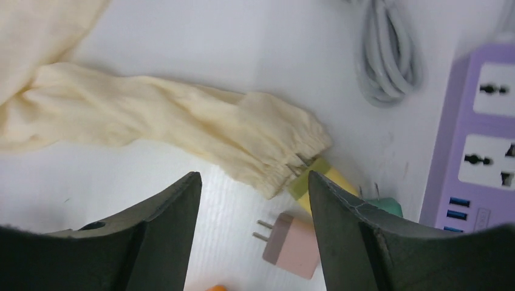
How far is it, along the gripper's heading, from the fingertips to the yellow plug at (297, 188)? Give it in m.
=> about 0.035 metres
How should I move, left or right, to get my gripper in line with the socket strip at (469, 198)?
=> right
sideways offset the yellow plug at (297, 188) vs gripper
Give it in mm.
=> right 38 millimetres
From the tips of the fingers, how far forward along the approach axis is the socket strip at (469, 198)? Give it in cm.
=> about 0.8 centimetres
